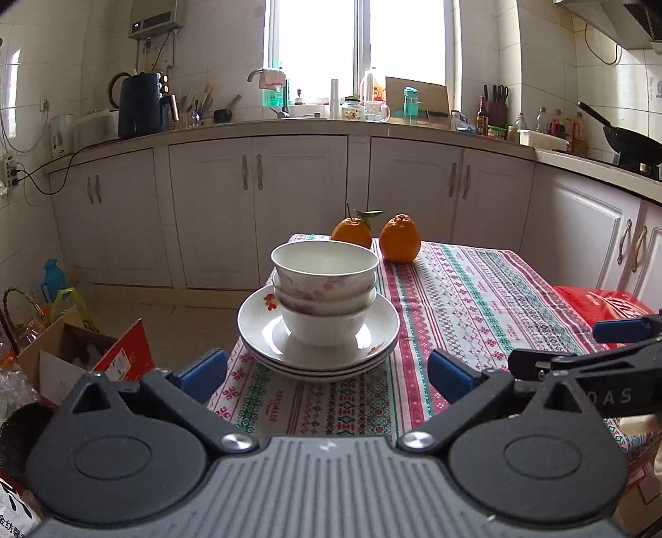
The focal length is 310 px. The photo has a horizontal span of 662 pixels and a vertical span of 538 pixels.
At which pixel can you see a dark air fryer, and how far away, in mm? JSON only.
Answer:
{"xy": [141, 106], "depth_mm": 1018}

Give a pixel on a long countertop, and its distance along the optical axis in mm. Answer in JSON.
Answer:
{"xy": [372, 126], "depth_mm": 1050}

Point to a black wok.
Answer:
(629, 143)

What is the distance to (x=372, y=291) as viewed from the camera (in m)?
0.306

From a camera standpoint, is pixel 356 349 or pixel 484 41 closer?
pixel 356 349

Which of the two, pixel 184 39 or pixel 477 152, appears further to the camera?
pixel 184 39

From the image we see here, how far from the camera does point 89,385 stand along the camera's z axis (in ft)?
0.219

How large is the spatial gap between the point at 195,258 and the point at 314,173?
66.1 centimetres

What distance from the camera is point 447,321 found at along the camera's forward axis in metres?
0.421

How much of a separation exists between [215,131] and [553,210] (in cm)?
139.8

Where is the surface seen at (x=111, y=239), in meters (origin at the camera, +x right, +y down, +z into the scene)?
(-1.106, -0.199, 1.284)

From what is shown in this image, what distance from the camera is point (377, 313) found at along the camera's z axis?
0.379m

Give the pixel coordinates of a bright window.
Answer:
(356, 46)

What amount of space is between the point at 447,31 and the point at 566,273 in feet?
4.879

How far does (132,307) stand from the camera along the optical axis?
55.78 inches

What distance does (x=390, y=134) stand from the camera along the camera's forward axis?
106.0 centimetres

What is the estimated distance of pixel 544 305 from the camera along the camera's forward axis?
1.535ft

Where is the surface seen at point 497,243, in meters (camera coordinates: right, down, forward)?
(0.784, -0.162, 1.265)

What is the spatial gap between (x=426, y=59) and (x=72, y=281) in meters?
2.388

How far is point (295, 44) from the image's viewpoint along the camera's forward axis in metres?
1.378

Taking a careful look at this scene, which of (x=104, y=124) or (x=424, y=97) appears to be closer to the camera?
(x=104, y=124)

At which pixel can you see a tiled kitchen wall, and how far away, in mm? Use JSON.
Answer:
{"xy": [538, 62], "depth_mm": 1038}
